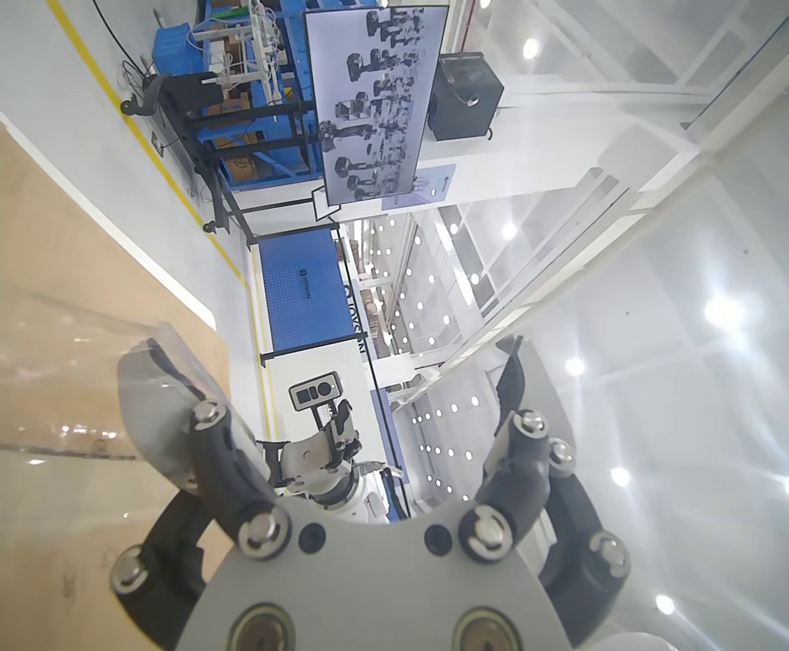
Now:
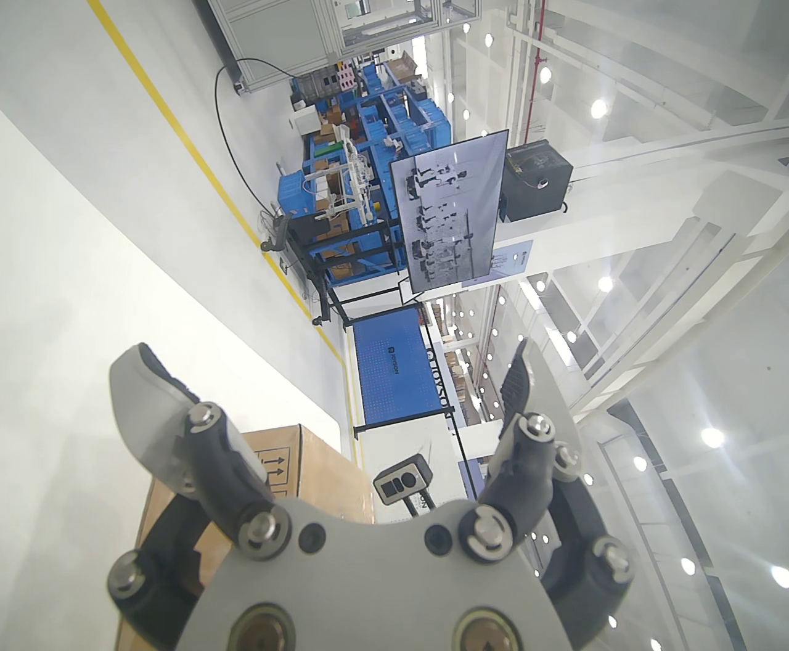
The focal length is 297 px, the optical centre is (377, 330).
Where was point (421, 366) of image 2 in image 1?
[336, 291]
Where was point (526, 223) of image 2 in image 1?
[451, 144]
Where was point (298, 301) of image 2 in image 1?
[181, 196]
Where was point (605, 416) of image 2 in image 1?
[493, 349]
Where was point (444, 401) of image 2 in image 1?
[357, 326]
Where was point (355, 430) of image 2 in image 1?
[262, 357]
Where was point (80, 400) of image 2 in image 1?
out of view
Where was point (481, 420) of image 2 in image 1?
[390, 354]
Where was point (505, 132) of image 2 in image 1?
[446, 8]
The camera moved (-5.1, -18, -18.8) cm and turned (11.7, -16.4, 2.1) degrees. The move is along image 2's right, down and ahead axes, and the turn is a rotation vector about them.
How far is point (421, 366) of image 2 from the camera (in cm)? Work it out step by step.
Match in image 1: (336, 291)
Lens distortion: small
Without the rotation = (336, 291) rotated by (-11.7, 16.4, -2.1) degrees = (422, 352)
Shift in y = 352 − 366 = -14 px
Pixels from centre = 352 − 330 = 22 px
Depth = (focal length × move down − pixels from centre × move ahead) ÷ shift = (297 × (-18) − 22 × (-18.8)) ÷ (-14) = (-5346 − (-413.6)) ÷ (-14) = -4932.4 ÷ (-14) = 352.3 cm
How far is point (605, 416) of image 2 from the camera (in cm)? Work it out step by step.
Match in image 1: (493, 349)
Lens distortion: too large to triangulate
Depth ≈ 510.6 cm
